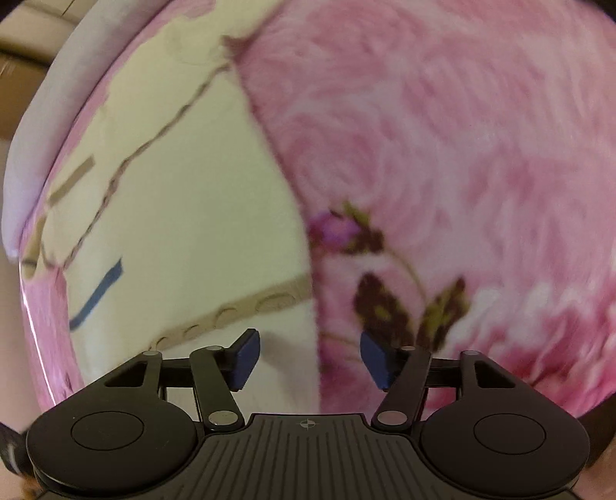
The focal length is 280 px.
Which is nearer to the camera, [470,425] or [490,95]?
[470,425]

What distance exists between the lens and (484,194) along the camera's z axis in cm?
15.1

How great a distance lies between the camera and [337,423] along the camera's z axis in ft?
0.193

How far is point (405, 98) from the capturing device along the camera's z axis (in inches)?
6.83

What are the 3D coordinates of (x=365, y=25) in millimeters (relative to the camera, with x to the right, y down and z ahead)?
(60, -216, 184)

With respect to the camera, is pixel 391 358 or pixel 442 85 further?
pixel 442 85

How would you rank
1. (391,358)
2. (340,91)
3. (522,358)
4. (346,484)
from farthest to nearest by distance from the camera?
(340,91) → (522,358) → (391,358) → (346,484)

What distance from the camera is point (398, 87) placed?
175 millimetres

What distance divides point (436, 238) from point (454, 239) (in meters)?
0.012

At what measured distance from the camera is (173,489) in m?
0.036

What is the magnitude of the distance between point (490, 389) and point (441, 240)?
0.393 ft

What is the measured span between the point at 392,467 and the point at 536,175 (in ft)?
0.623

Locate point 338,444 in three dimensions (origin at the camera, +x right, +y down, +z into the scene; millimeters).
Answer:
(8, 38, 52)

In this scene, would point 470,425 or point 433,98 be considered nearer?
point 470,425

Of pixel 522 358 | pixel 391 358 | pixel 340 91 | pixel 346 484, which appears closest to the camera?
pixel 346 484

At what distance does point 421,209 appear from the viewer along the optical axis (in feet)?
0.557

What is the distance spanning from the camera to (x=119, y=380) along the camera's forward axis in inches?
2.78

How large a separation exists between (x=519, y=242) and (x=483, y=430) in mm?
142

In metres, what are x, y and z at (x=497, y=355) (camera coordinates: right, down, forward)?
(0.123, 0.055, 0.141)

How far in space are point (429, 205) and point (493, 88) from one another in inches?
4.34

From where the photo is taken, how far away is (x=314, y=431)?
5.6 centimetres

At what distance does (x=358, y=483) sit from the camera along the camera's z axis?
0.135ft

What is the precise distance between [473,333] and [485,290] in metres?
0.028
